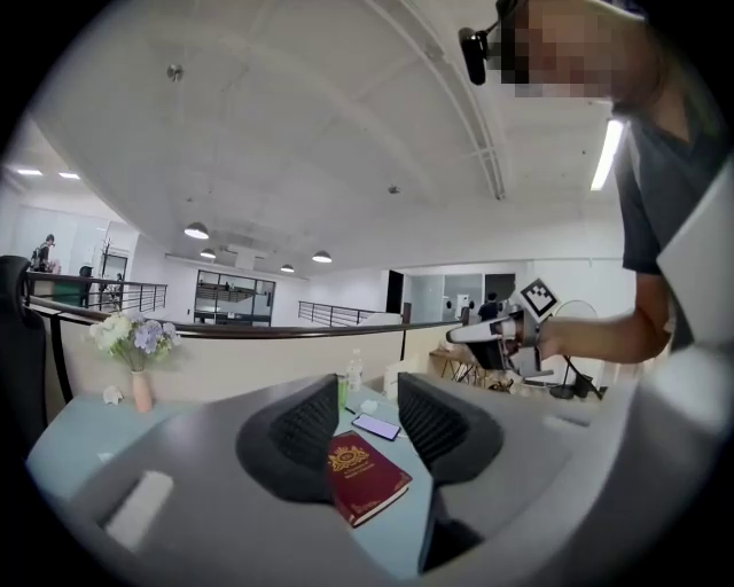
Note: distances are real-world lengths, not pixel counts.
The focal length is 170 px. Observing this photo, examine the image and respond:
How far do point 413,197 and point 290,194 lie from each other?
9.322ft

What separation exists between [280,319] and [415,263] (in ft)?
17.580

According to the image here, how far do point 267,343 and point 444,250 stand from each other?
3592 millimetres

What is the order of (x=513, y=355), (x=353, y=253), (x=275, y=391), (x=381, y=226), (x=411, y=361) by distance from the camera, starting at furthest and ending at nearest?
(x=353, y=253) > (x=381, y=226) > (x=411, y=361) > (x=513, y=355) > (x=275, y=391)

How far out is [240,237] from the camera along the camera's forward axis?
509.2 centimetres

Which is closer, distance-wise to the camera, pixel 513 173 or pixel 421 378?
pixel 421 378

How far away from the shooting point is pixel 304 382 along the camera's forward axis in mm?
83

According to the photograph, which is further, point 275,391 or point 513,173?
point 513,173

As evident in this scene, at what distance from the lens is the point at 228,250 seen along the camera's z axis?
4874 mm

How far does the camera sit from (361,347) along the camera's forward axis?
972 millimetres

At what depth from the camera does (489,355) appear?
269mm

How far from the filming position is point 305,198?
12.206ft

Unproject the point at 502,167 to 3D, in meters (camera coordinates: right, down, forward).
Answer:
(2.088, -1.898, 1.939)

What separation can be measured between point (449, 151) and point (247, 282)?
744.9 centimetres

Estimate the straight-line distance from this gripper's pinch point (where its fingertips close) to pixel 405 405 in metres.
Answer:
0.029

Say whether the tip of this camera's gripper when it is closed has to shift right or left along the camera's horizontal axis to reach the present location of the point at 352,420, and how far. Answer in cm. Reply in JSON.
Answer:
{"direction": "left", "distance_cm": 6.5}

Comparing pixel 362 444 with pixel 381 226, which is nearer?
pixel 362 444

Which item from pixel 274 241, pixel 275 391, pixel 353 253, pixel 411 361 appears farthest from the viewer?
pixel 274 241

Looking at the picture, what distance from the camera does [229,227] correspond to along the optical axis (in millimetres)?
4572

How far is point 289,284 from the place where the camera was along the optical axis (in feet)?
21.186

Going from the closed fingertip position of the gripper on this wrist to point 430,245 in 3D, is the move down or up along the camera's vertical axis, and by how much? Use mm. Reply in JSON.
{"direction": "up", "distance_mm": 1015}

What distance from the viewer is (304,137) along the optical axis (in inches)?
82.98

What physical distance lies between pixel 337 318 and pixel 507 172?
5689 mm

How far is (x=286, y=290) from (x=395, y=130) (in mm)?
6200

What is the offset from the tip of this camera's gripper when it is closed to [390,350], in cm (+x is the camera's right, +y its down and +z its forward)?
(14.5, 38.1, 106.8)

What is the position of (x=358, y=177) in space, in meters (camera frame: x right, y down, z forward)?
(-0.210, -2.230, 3.057)

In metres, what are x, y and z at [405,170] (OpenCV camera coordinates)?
(0.650, -2.132, 2.683)
